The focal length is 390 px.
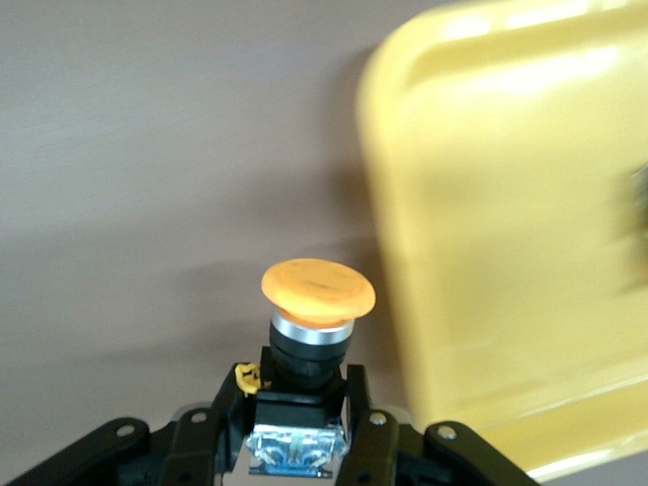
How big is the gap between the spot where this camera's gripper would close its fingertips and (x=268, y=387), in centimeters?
3.6

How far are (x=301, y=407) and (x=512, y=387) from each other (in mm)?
183

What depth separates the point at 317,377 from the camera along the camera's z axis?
0.130 m

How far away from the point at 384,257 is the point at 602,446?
187 mm

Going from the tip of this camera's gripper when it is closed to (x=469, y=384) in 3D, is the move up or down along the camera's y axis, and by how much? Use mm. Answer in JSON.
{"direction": "down", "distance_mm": 29}

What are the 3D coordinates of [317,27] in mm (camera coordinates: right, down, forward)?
(-4, -104, 187)

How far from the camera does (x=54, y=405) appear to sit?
0.210 m

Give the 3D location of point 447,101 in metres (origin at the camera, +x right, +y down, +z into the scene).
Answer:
(0.063, -0.075, 0.204)

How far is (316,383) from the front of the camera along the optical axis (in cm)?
13.1

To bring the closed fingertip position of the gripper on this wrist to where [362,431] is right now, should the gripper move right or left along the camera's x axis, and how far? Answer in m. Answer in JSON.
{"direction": "right", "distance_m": 0.021}

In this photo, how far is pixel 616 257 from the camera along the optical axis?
24.0cm

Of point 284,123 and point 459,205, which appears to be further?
point 459,205

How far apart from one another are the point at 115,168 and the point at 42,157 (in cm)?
3.3

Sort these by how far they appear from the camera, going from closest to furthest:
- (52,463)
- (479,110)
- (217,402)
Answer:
(52,463)
(217,402)
(479,110)

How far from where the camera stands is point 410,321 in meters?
0.217

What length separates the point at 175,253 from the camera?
0.201 meters

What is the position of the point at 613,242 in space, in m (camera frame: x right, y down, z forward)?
(0.175, -0.001, 0.237)

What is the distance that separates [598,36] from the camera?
20.0cm

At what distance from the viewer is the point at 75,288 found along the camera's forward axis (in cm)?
19.8

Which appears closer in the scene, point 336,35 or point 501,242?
point 336,35

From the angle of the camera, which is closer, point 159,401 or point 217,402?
point 217,402

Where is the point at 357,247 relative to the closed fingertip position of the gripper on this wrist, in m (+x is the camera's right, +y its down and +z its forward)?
(0.028, -0.058, 0.050)

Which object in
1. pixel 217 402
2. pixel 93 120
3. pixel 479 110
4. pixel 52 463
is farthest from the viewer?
pixel 479 110

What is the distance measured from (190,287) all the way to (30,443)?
12.5 cm

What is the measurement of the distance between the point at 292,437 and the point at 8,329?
166 millimetres

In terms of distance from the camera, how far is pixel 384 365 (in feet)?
0.760
